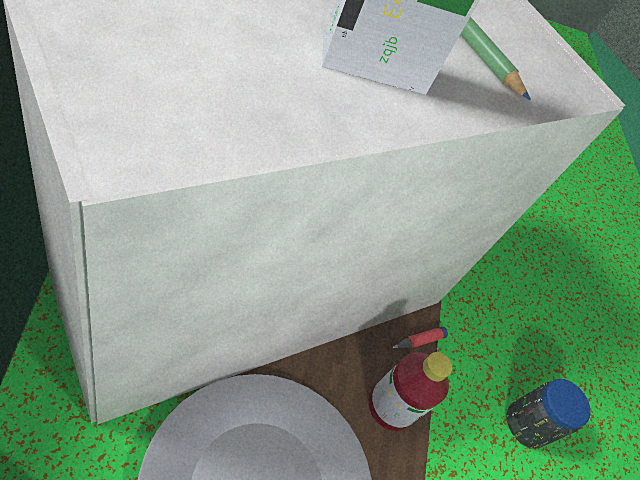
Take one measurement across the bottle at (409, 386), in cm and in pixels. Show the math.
Actual span ≈ 6.2 cm
Endpoints: (393, 369), (430, 409)
Span in the image = sqrt((430 - 393)^2 + (409 - 369)^2) = 54 px
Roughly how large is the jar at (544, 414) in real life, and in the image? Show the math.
Actual span ≈ 10.9 cm
Endpoints: (511, 431), (584, 395)
Span in the image = sqrt((584 - 511)^2 + (431 - 395)^2) = 81 px
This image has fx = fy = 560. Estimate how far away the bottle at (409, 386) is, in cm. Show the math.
Distance = focal length * actual span / span in the image = 560 * 6.2 / 54 = 64.3 cm
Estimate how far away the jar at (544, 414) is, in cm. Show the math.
Distance = focal length * actual span / span in the image = 560 * 10.9 / 81 = 75.4 cm
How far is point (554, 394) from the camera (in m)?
0.715
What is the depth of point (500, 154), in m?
0.511
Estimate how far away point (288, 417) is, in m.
0.688
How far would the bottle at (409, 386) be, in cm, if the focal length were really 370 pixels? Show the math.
Distance = focal length * actual span / span in the image = 370 * 6.2 / 54 = 42.5 cm
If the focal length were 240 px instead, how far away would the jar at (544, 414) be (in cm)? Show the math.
Distance = focal length * actual span / span in the image = 240 * 10.9 / 81 = 32.3 cm
